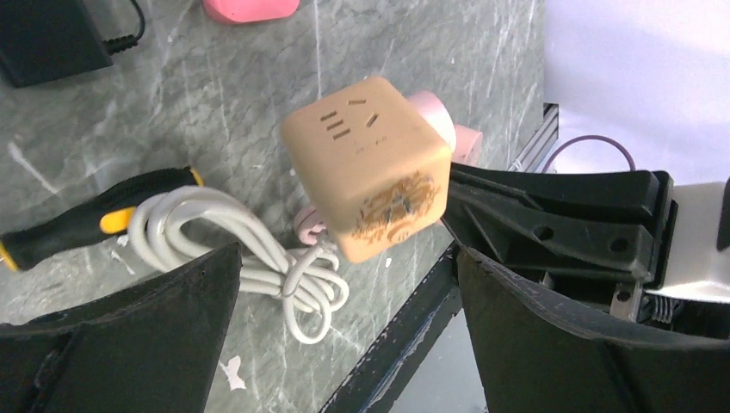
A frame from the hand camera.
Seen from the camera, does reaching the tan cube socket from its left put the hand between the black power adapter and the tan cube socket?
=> yes
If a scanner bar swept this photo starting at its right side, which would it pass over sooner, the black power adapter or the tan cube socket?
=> the tan cube socket
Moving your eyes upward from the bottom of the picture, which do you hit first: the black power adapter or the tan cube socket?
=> the tan cube socket
